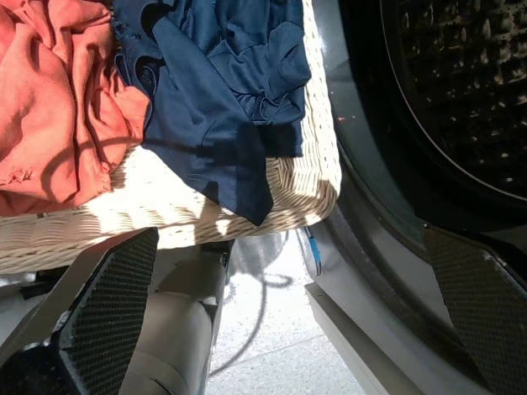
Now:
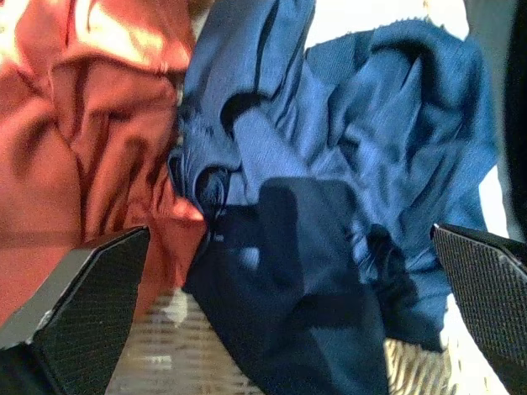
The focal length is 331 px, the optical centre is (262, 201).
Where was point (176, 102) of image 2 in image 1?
[110, 18]
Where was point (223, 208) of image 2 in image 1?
[157, 86]
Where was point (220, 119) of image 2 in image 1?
[142, 28]
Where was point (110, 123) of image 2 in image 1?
[72, 36]
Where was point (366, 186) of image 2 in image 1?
[243, 62]
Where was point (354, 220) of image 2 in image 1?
[241, 86]
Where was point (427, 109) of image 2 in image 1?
[272, 6]
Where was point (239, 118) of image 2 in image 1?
[155, 26]
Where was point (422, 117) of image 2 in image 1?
[271, 11]
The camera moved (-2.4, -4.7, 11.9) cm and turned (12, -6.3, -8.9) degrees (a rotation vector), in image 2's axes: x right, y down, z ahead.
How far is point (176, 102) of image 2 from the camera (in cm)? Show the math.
In image 1: (110, 18)
Lens distortion: small
Corrected for the turn = (110, 18) rotated by (-12, 6.3, 8.9) degrees = (184, 89)
Parallax in y = 89 − 102 = -13 px
Pixels from centre = 89 − 201 = -112 px
Depth = (focal length × move down − pixels from centre × move ahead) / parallax = (331 × (-4.7) − (-112) × 11.9) / (-13) = (-1555.7 − (-1332.8)) / (-13) = -222.9 / (-13) = 17.1 cm
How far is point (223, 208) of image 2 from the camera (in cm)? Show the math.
In image 1: (157, 86)
Lens distortion: small
Corrected for the turn = (157, 86) rotated by (-12, 6.3, 8.9) degrees = (212, 150)
Parallax in y = 150 − 208 = -58 px
Pixels from centre = 150 − 201 = -51 px
Depth = (focal length × move down − pixels from centre × move ahead) / parallax = (331 × (-4.7) − (-51) × 11.9) / (-58) = (-1555.7 − (-606.9)) / (-58) = -948.8 / (-58) = 16.4 cm
